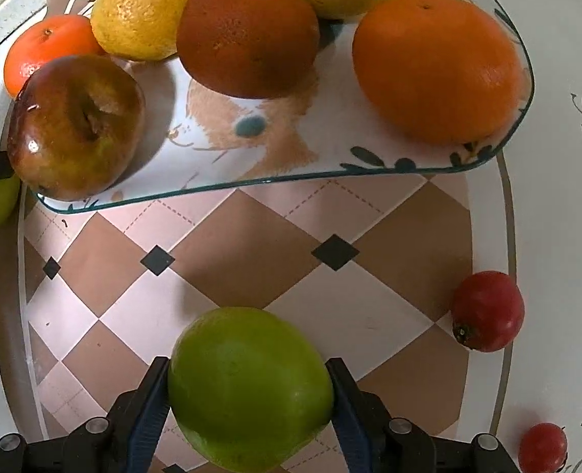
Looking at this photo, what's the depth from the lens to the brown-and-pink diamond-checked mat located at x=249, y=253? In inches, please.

Close to 5.4 in.

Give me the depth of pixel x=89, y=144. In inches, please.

It's 3.8 in away.

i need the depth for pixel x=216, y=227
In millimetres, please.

Around 140 mm.

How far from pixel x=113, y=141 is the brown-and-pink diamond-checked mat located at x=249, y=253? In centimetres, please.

My estimate is 7.5 cm.

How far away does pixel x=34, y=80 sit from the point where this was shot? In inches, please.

Depth: 3.2 in.

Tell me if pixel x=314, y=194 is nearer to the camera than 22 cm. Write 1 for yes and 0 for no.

1

